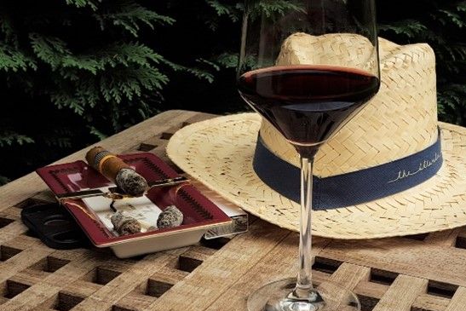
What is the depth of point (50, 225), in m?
1.031
